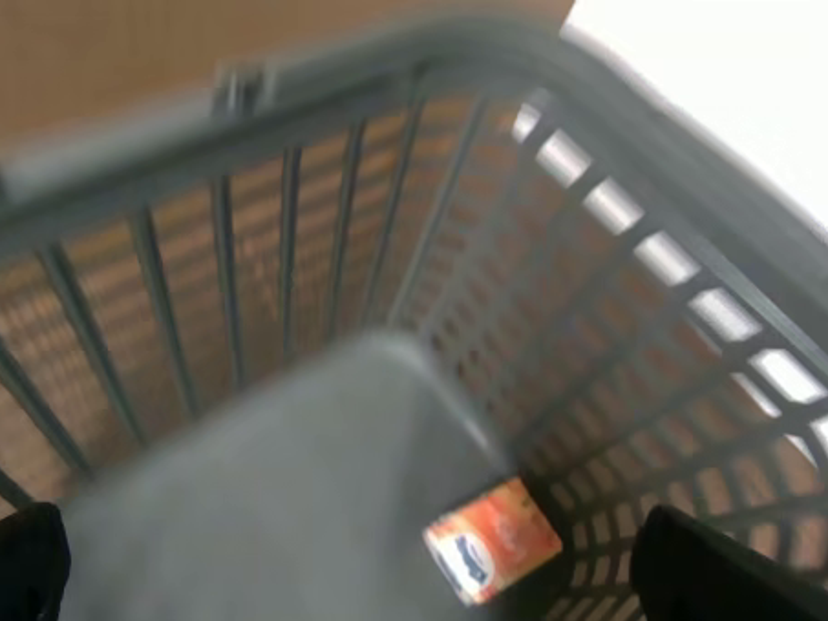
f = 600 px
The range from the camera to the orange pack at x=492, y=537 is 0.40 meters.
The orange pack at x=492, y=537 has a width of 0.08 meters.
